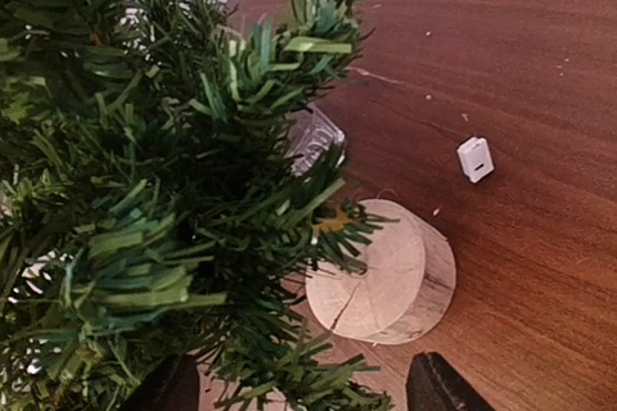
The tiny white block at (473, 154) closer than 9.5cm to the fingertips? Write 1 for yes and 0 for no.
Answer:
0
